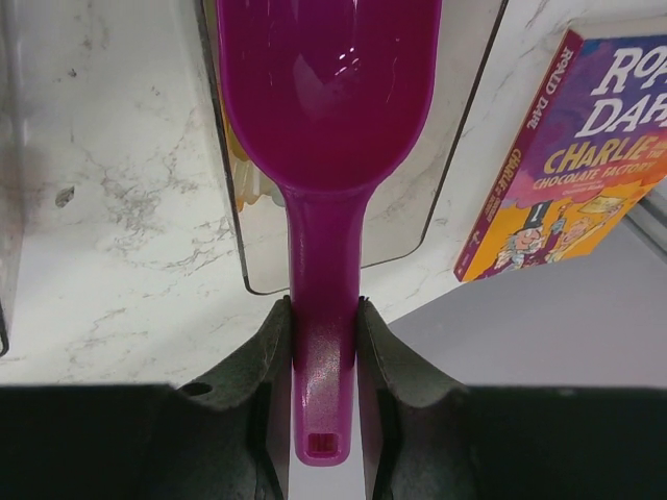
Which of point (x=446, y=214) and point (x=569, y=82) is the camera farther from? point (x=446, y=214)
For this image, is point (x=583, y=130) less than 41cm away from the camera? Yes or no? yes
is point (x=620, y=164) nearer to camera compared to point (x=206, y=159)
Yes or no? no
How much distance lies between point (x=616, y=417) and point (x=569, y=82), point to point? No need to be exact. approx. 22cm
Can you estimate how far point (x=583, y=130) is from point (x=72, y=236)? No need to be exact. approx. 27cm
What's the range from the camera to point (x=72, y=236)? No need to be exact. approx. 19cm
Find the distance between point (x=446, y=214) and point (x=620, y=164). No need to be exact. approx. 12cm
Guess how far point (x=616, y=417) is from the lens. No need to be exact. approx. 3cm
